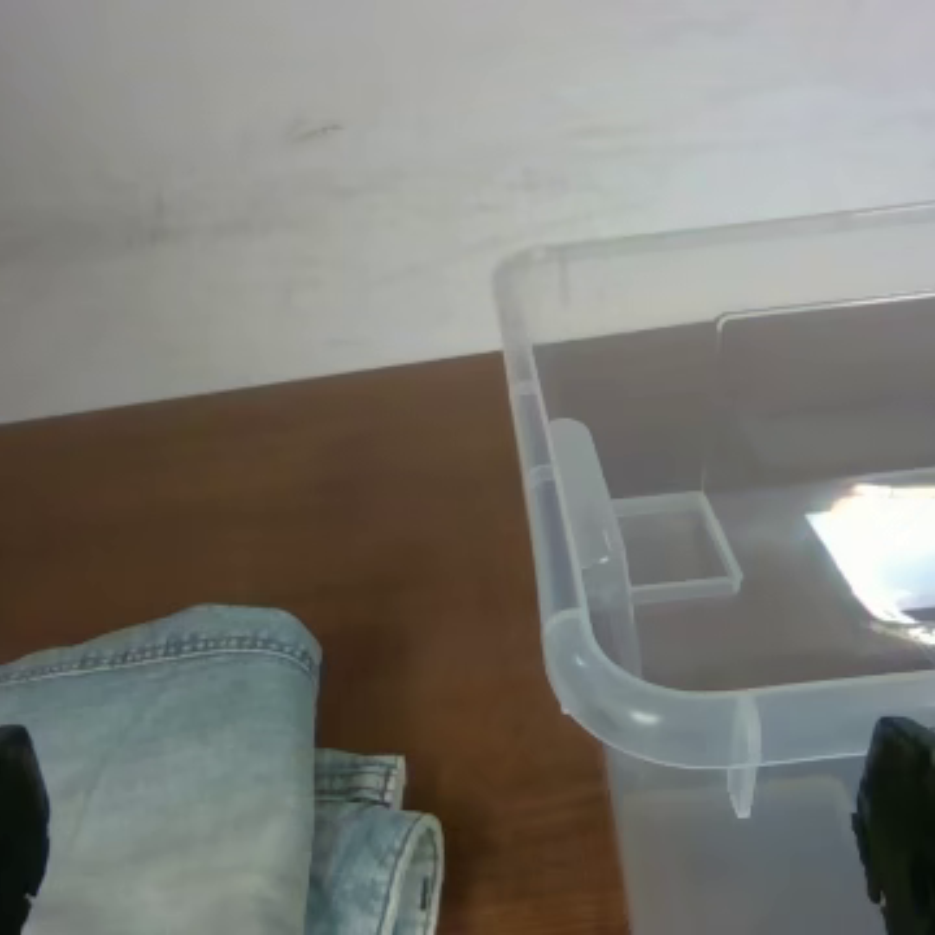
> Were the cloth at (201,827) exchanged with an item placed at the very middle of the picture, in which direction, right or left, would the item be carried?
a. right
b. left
b
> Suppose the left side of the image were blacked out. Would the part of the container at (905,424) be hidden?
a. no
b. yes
a
